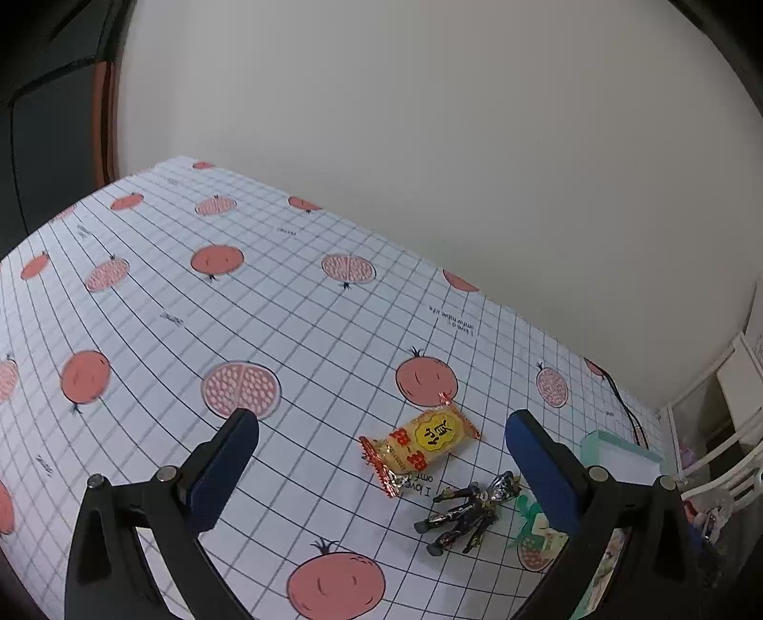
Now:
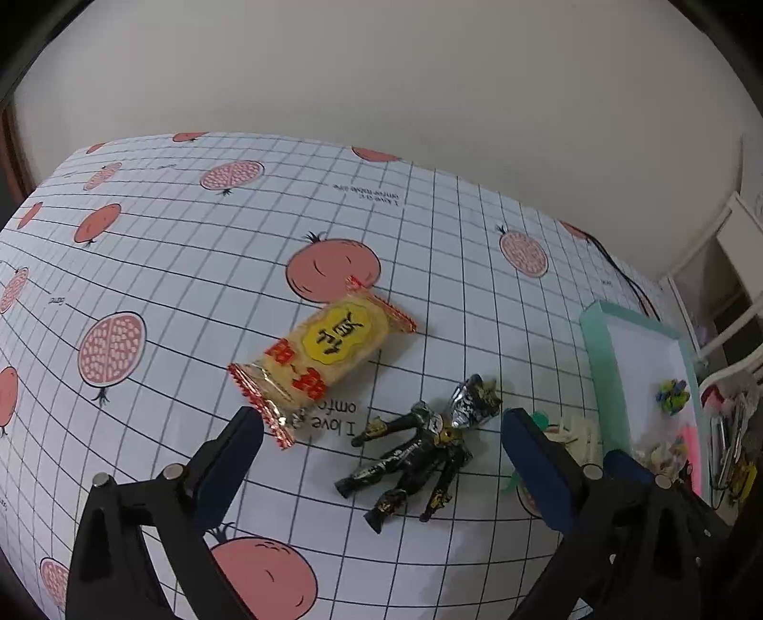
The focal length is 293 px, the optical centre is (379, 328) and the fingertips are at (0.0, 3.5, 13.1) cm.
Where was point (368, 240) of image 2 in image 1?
[451, 363]
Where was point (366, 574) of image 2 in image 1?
[417, 586]
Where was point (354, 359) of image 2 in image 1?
[443, 450]
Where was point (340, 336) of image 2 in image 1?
[438, 435]
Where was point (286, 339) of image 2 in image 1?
[404, 429]
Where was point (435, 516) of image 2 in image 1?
[467, 554]
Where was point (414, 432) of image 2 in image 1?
[467, 499]
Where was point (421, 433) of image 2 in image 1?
[474, 500]
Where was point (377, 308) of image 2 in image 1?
[459, 419]
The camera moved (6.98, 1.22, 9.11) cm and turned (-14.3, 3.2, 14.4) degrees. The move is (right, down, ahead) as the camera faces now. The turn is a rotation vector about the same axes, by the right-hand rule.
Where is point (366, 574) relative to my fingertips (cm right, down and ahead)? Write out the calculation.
Match in image 1: (417, 586)
Lens distortion: too large to triangulate
Estimated depth ≈ 11.4 cm
Right of the camera ≈ -0.7 cm
Down from the camera ≈ 13.0 cm
From the fingertips = (right, down, depth) - fingertips = (-0.7, 13.0, 11.4) - (0.0, 3.5, 13.1) = (-0.7, 9.5, -1.7) cm
Between the fingers? no
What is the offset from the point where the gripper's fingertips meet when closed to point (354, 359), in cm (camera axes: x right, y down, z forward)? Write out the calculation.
Match in image 1: (443, 450)
Lens distortion: too large to triangulate
Estimated depth ≈ 15.3 cm
Right of the camera = (x - centre x) × depth / focal length = (354 - 379) × 15.3 / 293 = -1.3 cm
Down from the camera = (y - centre y) × depth / focal length = (359 - 328) × 15.3 / 293 = 1.6 cm
From the fingertips = (right, down, depth) - fingertips = (-1.3, 1.6, 15.3) - (0.0, 3.5, 13.1) = (-1.3, -1.9, 2.2) cm
Between the fingers? no
